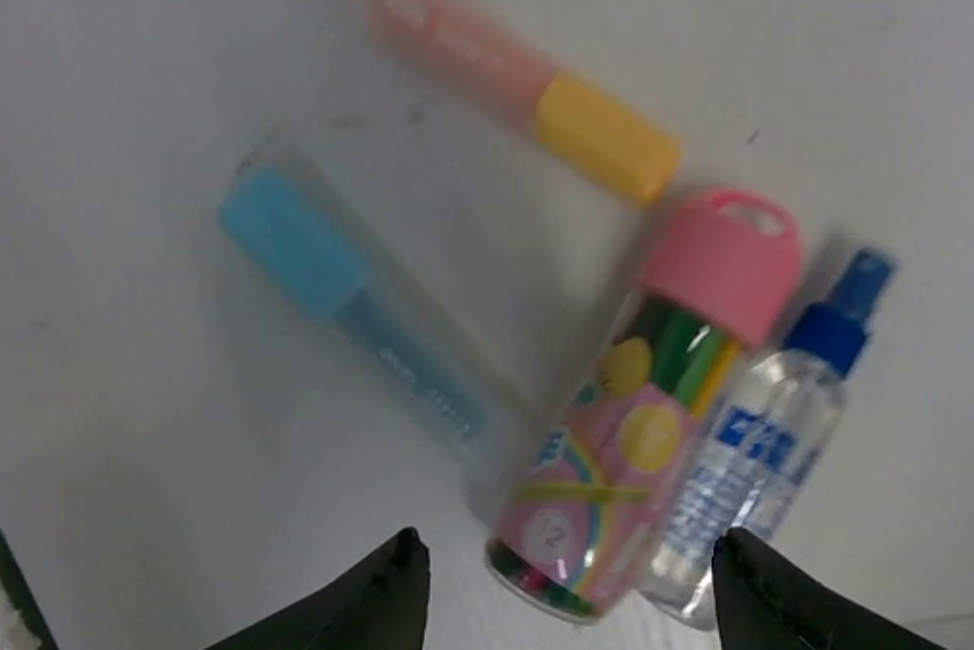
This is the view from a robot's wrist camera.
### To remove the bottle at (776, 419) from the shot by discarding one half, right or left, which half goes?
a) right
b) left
a

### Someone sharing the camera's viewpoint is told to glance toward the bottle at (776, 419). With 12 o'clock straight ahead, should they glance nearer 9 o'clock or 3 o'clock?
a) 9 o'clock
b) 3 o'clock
b

